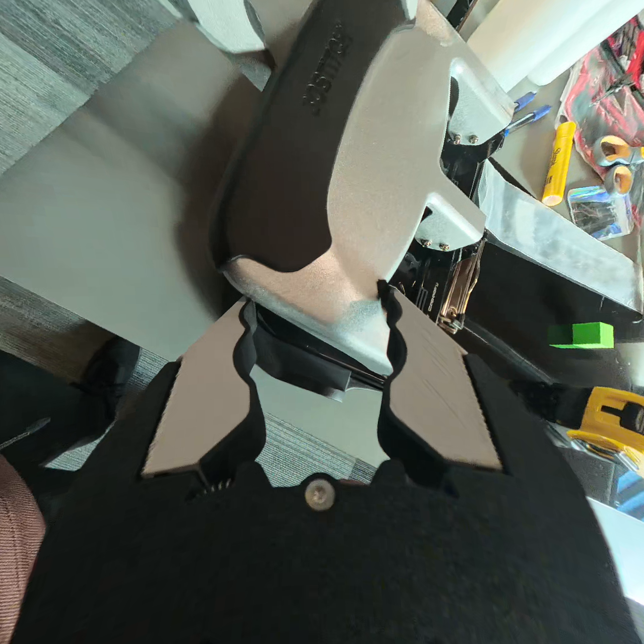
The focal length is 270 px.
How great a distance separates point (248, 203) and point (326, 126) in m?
0.059

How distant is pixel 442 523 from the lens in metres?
0.048

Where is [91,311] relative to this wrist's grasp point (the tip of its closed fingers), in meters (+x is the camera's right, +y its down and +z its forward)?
(-0.135, 0.008, 0.006)

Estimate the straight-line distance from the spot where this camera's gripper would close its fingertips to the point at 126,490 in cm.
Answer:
11.6

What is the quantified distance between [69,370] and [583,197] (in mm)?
1180

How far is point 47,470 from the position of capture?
254 millimetres

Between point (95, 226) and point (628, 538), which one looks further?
point (628, 538)

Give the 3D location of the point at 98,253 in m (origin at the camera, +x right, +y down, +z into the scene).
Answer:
(-0.135, -0.041, 0.163)

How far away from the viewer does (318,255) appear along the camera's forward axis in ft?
0.414

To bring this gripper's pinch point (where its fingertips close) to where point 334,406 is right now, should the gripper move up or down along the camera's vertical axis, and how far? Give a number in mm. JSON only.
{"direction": "down", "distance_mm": 79}

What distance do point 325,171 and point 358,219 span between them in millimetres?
28

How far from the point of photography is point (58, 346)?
0.765 metres

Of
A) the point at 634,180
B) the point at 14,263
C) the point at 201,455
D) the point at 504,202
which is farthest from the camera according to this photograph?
the point at 634,180

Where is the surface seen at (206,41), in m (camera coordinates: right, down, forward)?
(-0.085, -0.207, 0.199)

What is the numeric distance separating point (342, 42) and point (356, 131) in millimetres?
45

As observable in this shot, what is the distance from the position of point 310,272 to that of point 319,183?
0.143 feet

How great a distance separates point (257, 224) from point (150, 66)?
17.4cm

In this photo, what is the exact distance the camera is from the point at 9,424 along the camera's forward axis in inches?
9.63

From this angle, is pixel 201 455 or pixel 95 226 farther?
pixel 95 226

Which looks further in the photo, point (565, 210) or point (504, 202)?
point (565, 210)

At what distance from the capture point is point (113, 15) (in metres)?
0.899

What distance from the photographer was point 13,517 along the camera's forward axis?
170 millimetres

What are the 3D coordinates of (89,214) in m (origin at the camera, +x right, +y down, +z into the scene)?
(-0.141, -0.065, 0.163)

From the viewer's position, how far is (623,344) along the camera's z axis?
1.184 feet

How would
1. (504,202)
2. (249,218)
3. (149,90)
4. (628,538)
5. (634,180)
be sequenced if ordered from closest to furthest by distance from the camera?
(249,218), (149,90), (504,202), (628,538), (634,180)

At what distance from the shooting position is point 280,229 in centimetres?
11.9

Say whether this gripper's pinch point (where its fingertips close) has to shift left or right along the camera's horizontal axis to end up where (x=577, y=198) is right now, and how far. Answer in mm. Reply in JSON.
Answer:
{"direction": "right", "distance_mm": 334}
